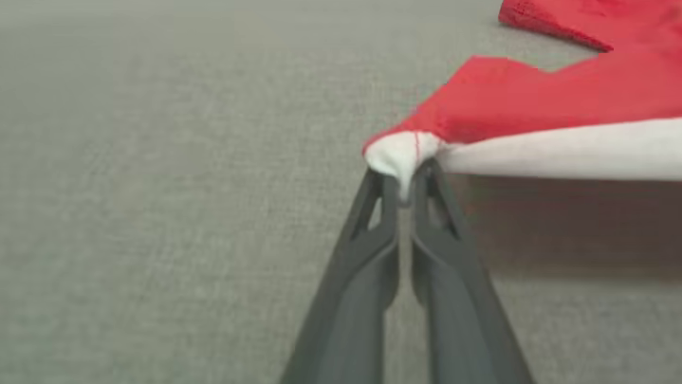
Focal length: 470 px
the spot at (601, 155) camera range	9.7 cm
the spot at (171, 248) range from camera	16.8 cm
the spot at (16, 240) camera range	18.0 cm
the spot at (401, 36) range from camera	26.7 cm
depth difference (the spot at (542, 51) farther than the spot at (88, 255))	7.3 cm
